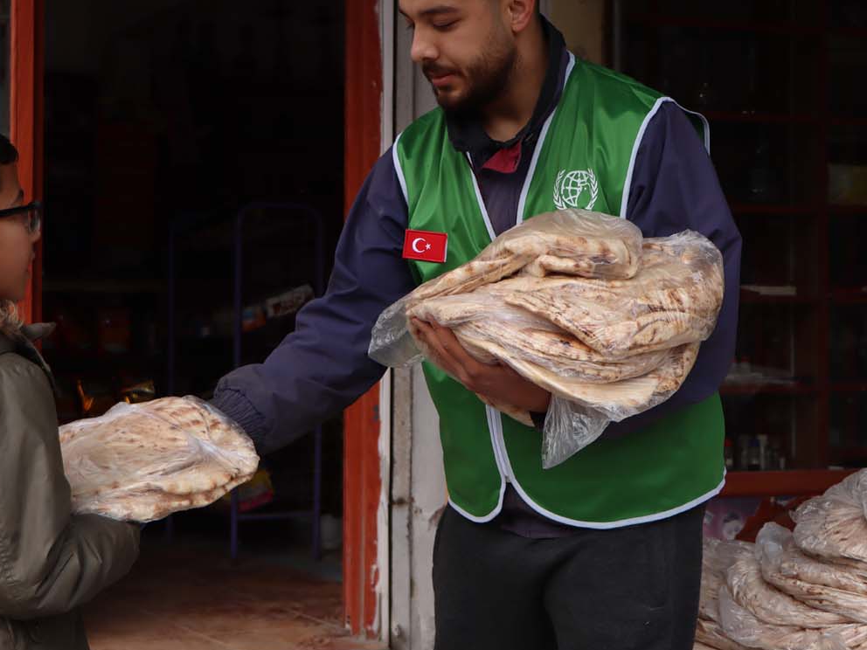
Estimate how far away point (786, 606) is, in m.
3.229
